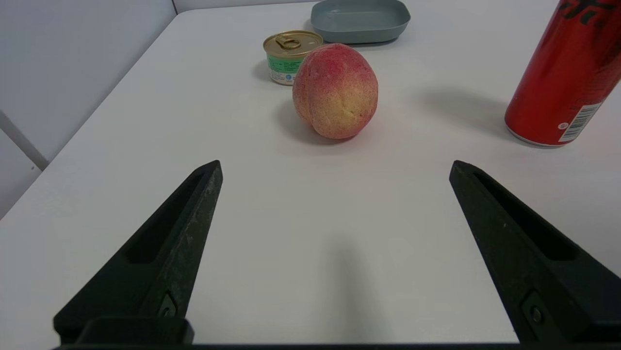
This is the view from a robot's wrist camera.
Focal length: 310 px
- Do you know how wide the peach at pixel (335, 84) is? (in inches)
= 2.7
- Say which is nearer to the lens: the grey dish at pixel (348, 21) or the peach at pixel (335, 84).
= peach
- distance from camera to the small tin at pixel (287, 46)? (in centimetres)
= 34.1
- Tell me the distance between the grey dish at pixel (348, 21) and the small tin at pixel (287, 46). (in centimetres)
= 16.7
